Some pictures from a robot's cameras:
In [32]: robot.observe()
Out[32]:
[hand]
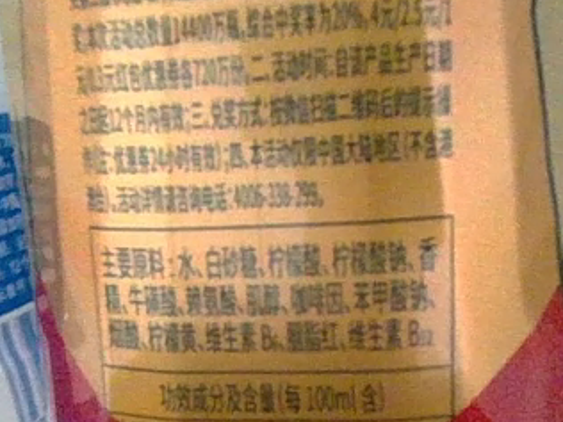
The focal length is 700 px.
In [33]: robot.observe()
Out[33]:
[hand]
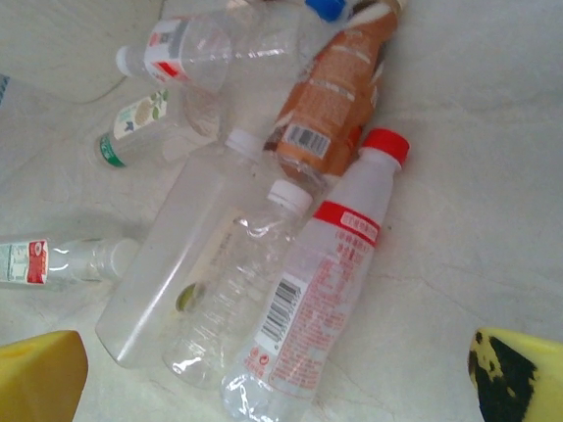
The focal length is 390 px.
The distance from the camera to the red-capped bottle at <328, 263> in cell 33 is 0.230m.
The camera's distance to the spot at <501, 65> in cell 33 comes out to 0.256m.
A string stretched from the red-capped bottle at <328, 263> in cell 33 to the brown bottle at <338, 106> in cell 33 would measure 0.101m.
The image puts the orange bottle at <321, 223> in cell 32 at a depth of 0.059m.
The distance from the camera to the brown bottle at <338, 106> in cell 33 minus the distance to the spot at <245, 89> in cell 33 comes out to -0.114m.
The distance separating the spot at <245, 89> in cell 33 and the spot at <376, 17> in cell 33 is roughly 0.139m.
